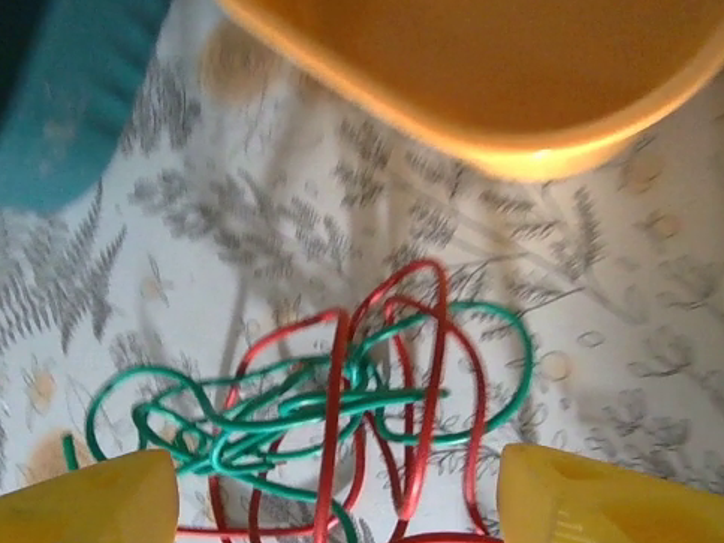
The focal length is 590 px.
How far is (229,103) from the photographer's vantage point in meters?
0.240

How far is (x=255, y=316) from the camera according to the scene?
22.3 cm

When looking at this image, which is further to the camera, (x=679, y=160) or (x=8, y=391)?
(x=8, y=391)

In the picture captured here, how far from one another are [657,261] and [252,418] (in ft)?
0.484

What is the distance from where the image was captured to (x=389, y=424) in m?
0.202

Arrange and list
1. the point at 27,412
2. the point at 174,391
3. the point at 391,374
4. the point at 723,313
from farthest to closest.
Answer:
the point at 27,412 > the point at 174,391 > the point at 391,374 > the point at 723,313

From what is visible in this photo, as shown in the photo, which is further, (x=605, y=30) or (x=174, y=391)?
(x=174, y=391)

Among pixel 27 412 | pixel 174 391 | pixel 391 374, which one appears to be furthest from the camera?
pixel 27 412

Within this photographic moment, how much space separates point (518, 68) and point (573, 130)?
0.262 ft

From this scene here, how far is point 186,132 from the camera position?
0.245 metres

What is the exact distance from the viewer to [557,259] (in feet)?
0.633

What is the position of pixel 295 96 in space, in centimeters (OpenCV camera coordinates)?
(-2.7, -7.0, 23.1)

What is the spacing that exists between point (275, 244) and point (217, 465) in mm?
83

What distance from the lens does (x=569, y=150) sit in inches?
5.24

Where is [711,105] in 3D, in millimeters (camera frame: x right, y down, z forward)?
(109, -52, 185)

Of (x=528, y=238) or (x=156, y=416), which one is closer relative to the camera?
(x=528, y=238)

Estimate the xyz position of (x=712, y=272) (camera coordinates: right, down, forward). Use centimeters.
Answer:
(10.5, 0.0, 17.9)

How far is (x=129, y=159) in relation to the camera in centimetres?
25.2

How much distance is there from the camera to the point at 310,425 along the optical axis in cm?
21.1

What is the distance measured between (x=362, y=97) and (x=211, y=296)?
114 mm

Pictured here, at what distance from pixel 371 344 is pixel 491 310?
0.041 metres

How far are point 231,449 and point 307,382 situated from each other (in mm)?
35

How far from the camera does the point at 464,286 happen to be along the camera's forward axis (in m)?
0.201
